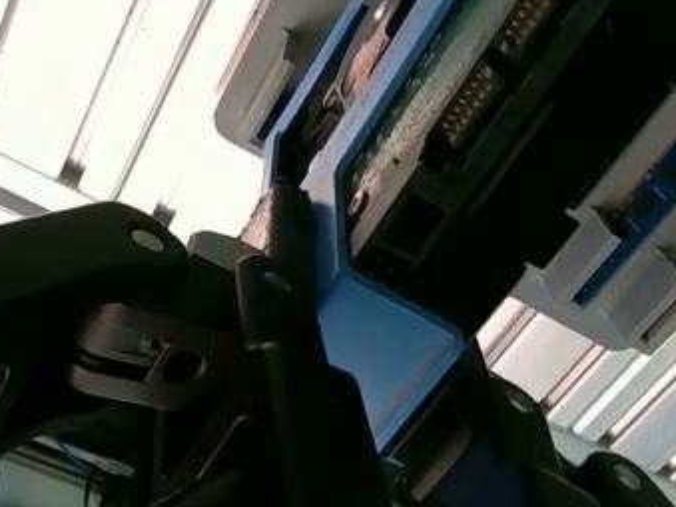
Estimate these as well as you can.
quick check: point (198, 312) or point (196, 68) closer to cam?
point (198, 312)
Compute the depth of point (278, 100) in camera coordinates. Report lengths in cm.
28.7 cm
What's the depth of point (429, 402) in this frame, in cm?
13.6 cm
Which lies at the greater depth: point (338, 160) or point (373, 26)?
point (373, 26)
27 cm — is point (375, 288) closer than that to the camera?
yes
